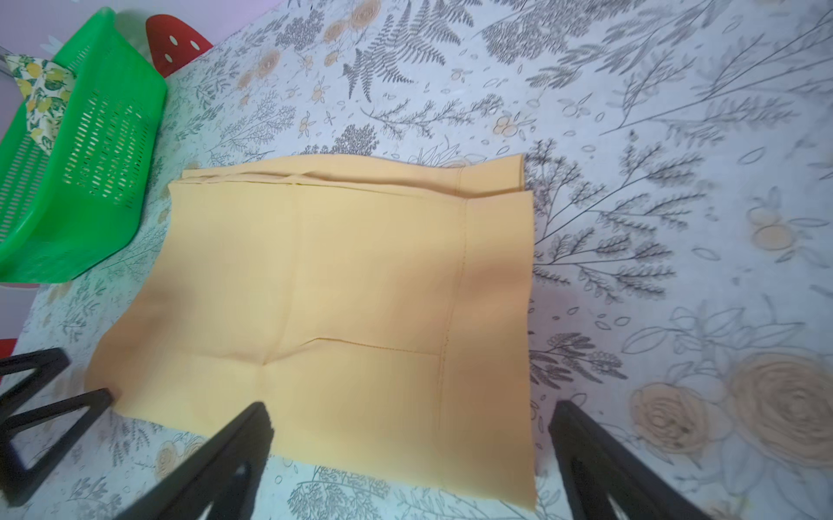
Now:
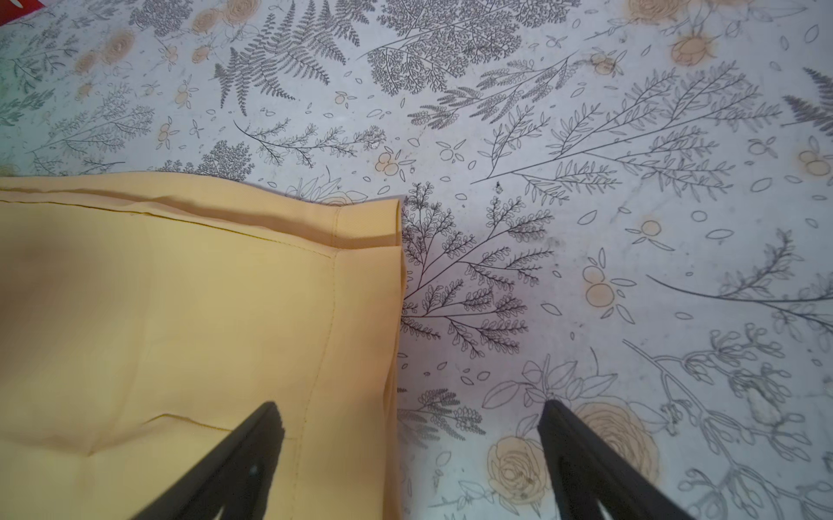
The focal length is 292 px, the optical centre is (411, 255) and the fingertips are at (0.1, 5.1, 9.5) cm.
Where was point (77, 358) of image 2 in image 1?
[251, 295]
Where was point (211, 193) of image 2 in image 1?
[344, 166]
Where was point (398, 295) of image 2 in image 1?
[531, 236]
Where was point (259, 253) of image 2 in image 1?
[392, 206]
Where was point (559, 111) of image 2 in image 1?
[708, 50]
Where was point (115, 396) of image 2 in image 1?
[275, 326]
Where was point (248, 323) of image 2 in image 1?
[383, 267]
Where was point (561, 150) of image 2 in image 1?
[712, 89]
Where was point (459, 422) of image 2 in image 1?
[595, 366]
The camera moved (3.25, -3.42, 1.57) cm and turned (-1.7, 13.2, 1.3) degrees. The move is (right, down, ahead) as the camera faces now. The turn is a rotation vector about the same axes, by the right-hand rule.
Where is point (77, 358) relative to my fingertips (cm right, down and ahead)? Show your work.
In image 1: (251, 295)
Lens distortion: small
With the camera's turn undone = (251, 295) rotated by (1.7, -13.2, -1.3) degrees = (151, 298)
Shift in x = 151 − 77 = 74 px
Pixels from centre = 151 − 411 = -260 px
Depth = (focal length × move right − pixels from centre × move ahead) / shift = (292 × 3.25 − (-260) × 1.57) / 74 = (949 − (-408.2)) / 74 = 1357.2 / 74 = 18.3 cm
Right of the camera ≈ -21.0 cm
Down from the camera ≈ 6.1 cm
Offset = (right, down, depth) − fingertips = (-21.0, 6.1, 18.3) − (0.1, 5.1, 9.5) = (-21.1, 1.0, 8.8) cm
If I closed now, would that point be between the fingertips? no
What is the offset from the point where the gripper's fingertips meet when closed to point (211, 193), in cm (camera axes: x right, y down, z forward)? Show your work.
In image 1: (344, 166)
Lens distortion: small
With the camera's turn undone = (344, 166) rotated by (1.7, -13.2, -1.3) degrees = (264, 151)
Shift in x = 264 − 211 = 53 px
Pixels from centre = 264 − 411 = -147 px
Depth = (focal length × move right − pixels from centre × move ahead) / shift = (292 × 3.25 − (-147) × 1.57) / 53 = (949 − (-230.79)) / 53 = 1179.79 / 53 = 22.3 cm
Right of the camera ≈ -15.3 cm
Down from the camera ≈ -4.4 cm
Offset = (right, down, depth) − fingertips = (-15.3, -4.4, 22.3) − (0.1, 5.1, 9.5) = (-15.4, -9.5, 12.8) cm
If I closed now, would that point be between the fingertips? no
